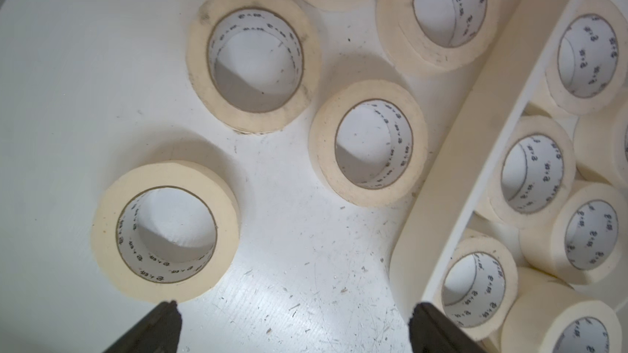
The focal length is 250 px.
> How far sideways must you move the gripper to be aligned with the top roll near x=586, y=72? In m, please. A rough figure will do. Number only. Count left as positive.
-0.34
> How far ahead of the fingertips is the top roll near x=586, y=72, measured along the gripper's pointing direction? In m, please. A rough figure will do. Number only.
0.25
> wrist camera vertical offset from the tool axis to the top roll near x=586, y=72
In m, please. A rough figure will do. Number only. Count up as positive.
+0.06
